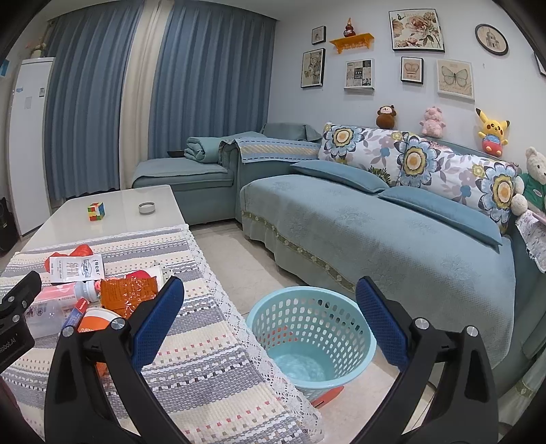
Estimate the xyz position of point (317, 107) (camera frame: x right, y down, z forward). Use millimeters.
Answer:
(443, -1125, 1832)

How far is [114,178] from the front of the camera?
1789 millimetres

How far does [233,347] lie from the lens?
0.257 meters

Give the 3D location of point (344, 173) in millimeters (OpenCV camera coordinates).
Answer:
(413, -280, 1144)

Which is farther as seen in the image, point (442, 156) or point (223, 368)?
point (442, 156)

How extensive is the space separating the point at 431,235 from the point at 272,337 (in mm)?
627

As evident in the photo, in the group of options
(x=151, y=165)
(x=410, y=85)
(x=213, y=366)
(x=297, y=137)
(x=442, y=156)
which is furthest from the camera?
(x=297, y=137)

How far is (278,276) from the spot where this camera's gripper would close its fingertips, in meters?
0.965

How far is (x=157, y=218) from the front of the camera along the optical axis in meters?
0.667

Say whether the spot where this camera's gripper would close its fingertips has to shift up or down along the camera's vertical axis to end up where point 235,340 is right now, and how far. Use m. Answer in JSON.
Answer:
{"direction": "down", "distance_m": 0.137}

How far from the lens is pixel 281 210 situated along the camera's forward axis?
101.7cm

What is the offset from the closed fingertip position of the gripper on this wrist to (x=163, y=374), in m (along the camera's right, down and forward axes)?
(-0.142, 0.161, 0.063)

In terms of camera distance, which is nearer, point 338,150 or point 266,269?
point 266,269

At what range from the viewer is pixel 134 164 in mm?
1875

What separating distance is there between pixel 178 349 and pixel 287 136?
2.067m

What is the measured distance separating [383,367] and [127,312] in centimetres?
79.3

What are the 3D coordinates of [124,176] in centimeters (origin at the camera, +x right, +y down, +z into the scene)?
(-161.1, -49.6, 184.3)

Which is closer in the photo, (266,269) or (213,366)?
(213,366)

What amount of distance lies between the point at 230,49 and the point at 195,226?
215.9 cm

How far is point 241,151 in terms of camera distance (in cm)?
123.2

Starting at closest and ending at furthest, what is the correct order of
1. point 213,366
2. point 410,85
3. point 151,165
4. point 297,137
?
point 213,366 < point 410,85 < point 151,165 < point 297,137

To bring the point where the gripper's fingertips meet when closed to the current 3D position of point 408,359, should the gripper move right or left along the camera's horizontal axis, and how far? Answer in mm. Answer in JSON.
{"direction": "right", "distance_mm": 47}

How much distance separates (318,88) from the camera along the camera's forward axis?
5.768 ft

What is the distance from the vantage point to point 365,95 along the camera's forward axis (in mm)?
1380

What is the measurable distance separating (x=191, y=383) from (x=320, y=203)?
800 mm

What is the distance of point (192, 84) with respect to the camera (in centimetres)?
187.1

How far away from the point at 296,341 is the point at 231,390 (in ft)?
1.255
